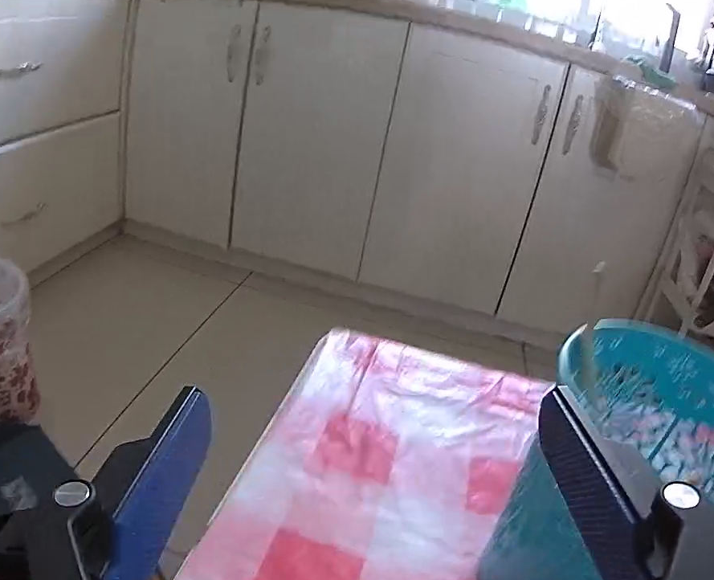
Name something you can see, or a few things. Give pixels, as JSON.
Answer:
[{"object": "basket", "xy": [657, 463]}]

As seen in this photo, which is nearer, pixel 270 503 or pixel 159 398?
pixel 270 503

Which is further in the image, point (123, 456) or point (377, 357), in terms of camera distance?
point (377, 357)

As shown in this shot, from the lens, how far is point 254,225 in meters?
1.272

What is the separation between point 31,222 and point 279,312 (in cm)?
66.0

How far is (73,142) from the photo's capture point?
103.8cm

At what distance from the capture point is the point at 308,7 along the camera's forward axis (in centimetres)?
99.0

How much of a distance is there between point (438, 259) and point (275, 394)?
512 mm

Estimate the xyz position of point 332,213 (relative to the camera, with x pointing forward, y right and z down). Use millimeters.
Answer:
(1206, -60, -188)

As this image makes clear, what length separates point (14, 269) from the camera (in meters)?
0.707

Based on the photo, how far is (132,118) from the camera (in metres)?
1.202

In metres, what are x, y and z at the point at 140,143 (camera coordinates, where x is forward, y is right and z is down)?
(1.230, -0.602, -0.397)

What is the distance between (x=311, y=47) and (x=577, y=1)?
3.105 ft

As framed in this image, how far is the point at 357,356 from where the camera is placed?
16.38 inches

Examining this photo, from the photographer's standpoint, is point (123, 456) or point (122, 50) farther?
point (122, 50)

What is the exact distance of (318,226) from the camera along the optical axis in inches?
48.46

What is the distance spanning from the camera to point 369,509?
288 mm

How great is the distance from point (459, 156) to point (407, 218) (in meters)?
0.196
